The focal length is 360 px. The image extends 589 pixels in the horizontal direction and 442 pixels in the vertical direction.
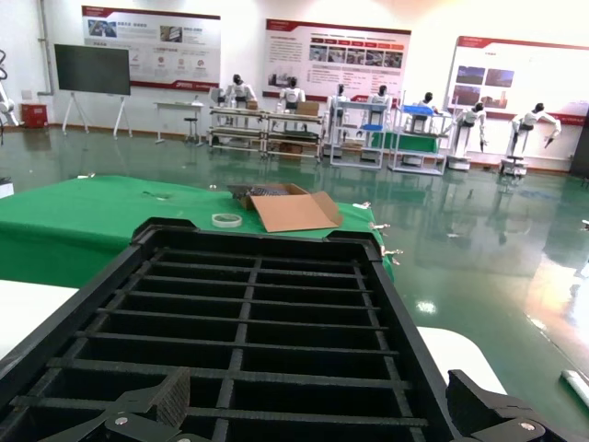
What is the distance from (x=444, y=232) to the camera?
4.01 m

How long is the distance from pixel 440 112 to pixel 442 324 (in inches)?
192.57

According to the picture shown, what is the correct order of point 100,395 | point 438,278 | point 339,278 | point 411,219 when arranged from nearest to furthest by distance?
point 100,395
point 339,278
point 438,278
point 411,219

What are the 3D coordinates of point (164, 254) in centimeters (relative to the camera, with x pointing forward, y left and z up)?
(50.8, 18.6, -4.4)

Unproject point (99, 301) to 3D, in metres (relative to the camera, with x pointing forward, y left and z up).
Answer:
(0.374, 0.205, -0.082)

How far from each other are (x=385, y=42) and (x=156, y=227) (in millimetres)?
7069

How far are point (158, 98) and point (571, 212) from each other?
7329mm

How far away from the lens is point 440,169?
6672 mm

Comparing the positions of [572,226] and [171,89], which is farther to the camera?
[171,89]

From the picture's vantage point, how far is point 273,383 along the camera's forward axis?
29.3 centimetres

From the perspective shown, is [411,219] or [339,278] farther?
[411,219]

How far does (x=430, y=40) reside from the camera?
6415mm

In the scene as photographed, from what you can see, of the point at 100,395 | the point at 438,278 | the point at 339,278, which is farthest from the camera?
the point at 438,278

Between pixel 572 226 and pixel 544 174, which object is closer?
pixel 572 226

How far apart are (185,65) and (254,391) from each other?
25.027 ft

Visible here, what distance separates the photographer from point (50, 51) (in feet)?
22.38

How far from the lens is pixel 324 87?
6.83 metres

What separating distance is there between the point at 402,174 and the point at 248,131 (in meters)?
2.95

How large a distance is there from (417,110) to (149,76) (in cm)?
508.1

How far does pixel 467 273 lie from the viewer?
122.67 inches

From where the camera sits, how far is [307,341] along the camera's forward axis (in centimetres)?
37.2

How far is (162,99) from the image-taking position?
278.00 inches

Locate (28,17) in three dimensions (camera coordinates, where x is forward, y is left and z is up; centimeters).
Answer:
(650.9, 489.2, 376.1)
